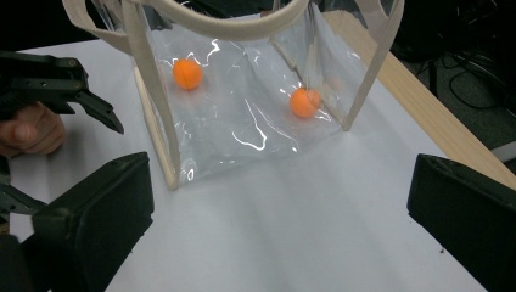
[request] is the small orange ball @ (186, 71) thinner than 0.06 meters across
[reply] yep
